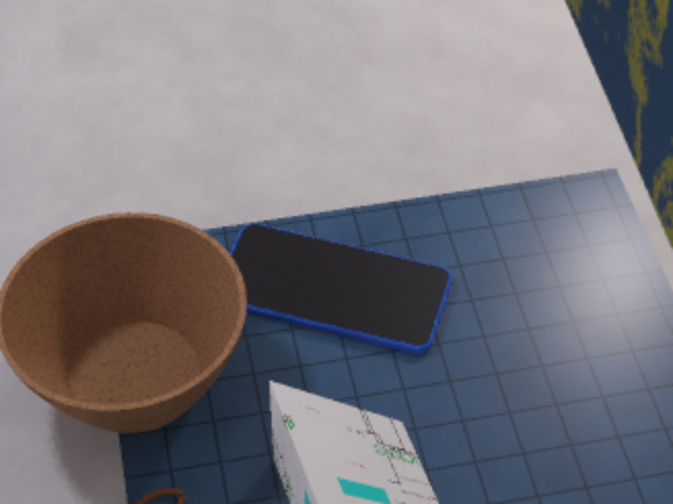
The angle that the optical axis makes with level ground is 50°.
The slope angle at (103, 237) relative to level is 73°.
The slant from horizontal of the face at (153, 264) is 67°.
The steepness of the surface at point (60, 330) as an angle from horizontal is 63°.
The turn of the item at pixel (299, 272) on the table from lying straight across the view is 17°.
